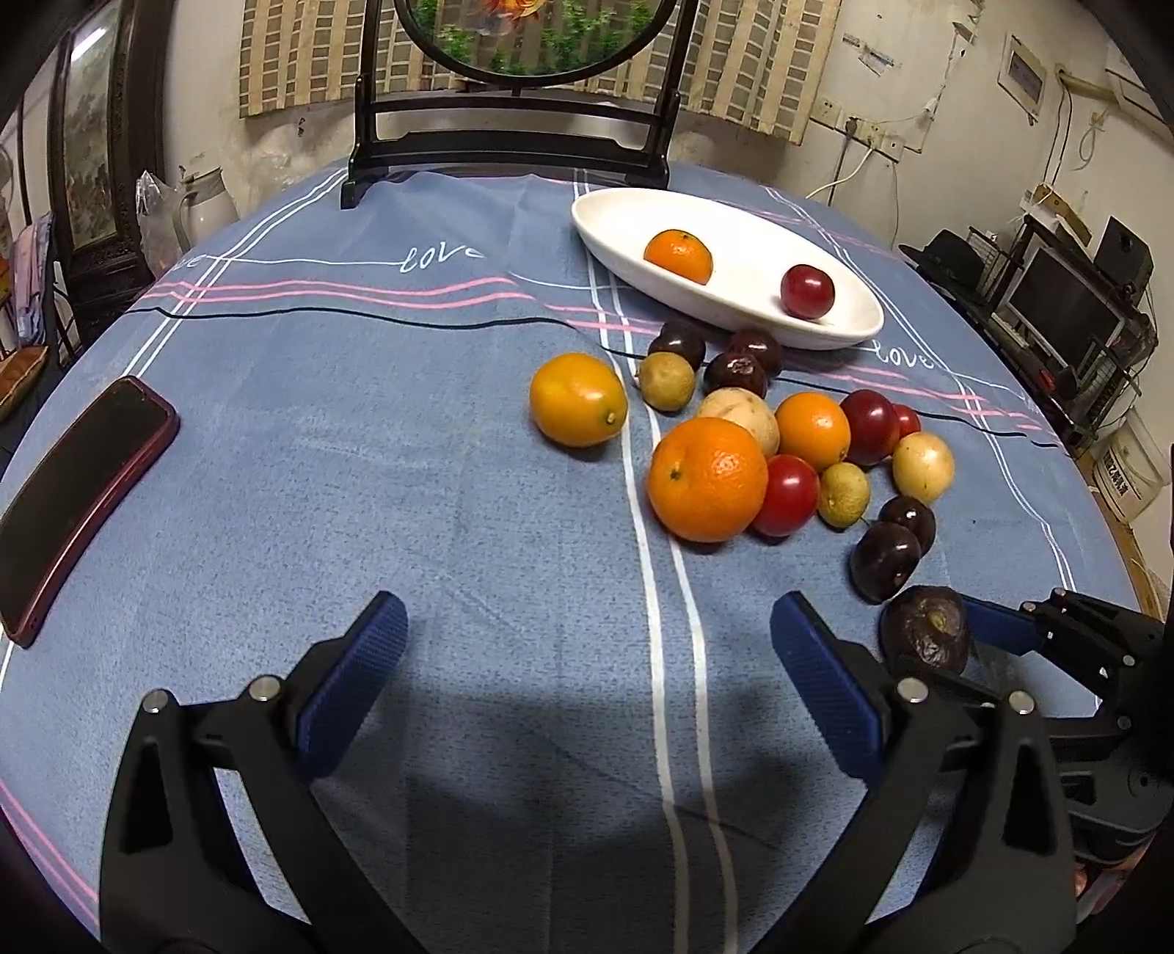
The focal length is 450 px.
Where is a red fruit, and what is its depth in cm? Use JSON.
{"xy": [792, 481], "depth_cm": 15.5}
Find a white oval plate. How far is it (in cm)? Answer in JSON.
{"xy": [752, 249], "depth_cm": 36.9}
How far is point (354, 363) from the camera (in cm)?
19.7
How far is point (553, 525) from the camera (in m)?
0.16
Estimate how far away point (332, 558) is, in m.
0.13
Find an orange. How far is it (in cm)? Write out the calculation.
Pixel: (706, 475)
Opposite edges: (706, 417), (706, 542)
Size in the image = 542 - 417 = 125 px
Real size: about 4.3 cm
Distance from the camera = focal length * real size / size in the image = 450 * 4.3 / 125 = 15.5 cm
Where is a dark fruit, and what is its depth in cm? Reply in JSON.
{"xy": [886, 555], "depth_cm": 14.6}
